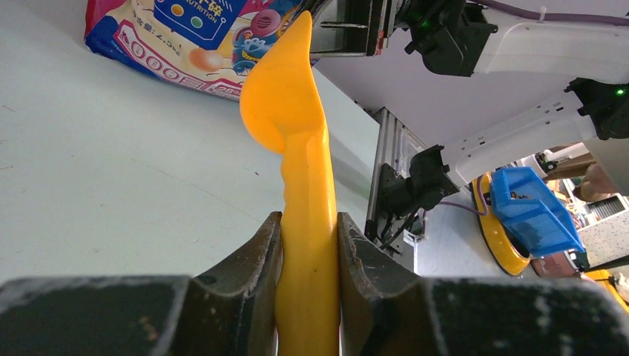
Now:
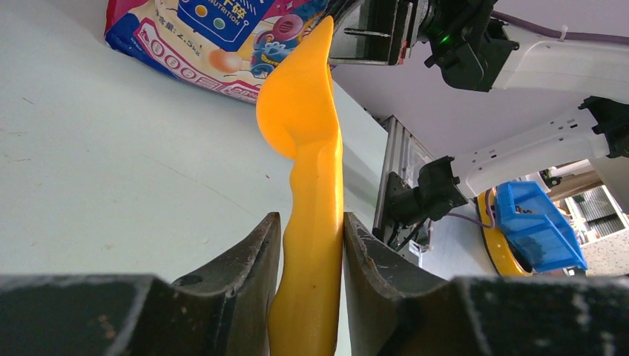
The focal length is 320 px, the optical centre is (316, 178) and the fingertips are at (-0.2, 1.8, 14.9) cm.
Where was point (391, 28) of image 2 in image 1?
[367, 19]
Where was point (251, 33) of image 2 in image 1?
[229, 30]
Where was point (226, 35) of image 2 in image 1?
[205, 34]
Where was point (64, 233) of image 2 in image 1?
[51, 238]
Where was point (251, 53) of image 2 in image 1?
[231, 51]
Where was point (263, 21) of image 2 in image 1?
[240, 18]
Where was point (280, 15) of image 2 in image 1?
[256, 10]
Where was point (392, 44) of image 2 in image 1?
[369, 35]
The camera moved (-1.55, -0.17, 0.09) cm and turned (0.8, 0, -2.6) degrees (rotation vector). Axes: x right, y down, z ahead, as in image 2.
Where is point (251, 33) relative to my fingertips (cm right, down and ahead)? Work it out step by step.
Match in image 1: (229, 30)
Lens distortion: small
With the camera's turn undone = (229, 30) rotated by (-0.8, 0, 2.6) degrees = (236, 32)
Disparity in x = 236 - 251 = -15 px
Pixels from centre = 236 - 316 = -80 px
Depth = (focal length * move right - pixels from centre * move ahead) / disparity = (320 * (-1.55) - (-80) * 0.09) / (-15) = (-496 - (-7.2)) / (-15) = -488.8 / (-15) = 32.6 cm
Right of the camera: about -6.7 cm
Down from the camera: about -15.0 cm
From the fingertips = (right, down, depth) - fingertips = (-6.7, -15.0, 32.6) - (-0.2, 1.8, 14.9) = (-6.5, -16.8, 17.7) cm
If I closed now, would that point be between the fingertips? no
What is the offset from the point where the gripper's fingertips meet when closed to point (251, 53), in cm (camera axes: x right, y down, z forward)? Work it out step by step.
Match in image 1: (231, 51)
Lens distortion: small
With the camera's turn undone = (231, 51) rotated by (-0.8, 0, 2.6) degrees = (237, 52)
Disparity in x = 237 - 251 = -14 px
Pixels from centre = 237 - 316 = -79 px
Depth = (focal length * move right - pixels from centre * move ahead) / disparity = (320 * (-1.55) - (-79) * 0.09) / (-14) = (-496 - (-7.11)) / (-14) = -488.89 / (-14) = 34.9 cm
Right of the camera = (x - centre x) * depth / focal length = (251 - 316) * 34.9 / 320 = -7.1 cm
Down from the camera = (y - centre y) * depth / focal length = (53 - 178) * 34.9 / 320 = -13.6 cm
From the fingertips = (right, down, depth) - fingertips = (-7.1, -13.6, 34.9) - (-0.2, 1.8, 14.9) = (-6.9, -15.4, 20.0) cm
If I closed now, would that point be between the fingertips? no
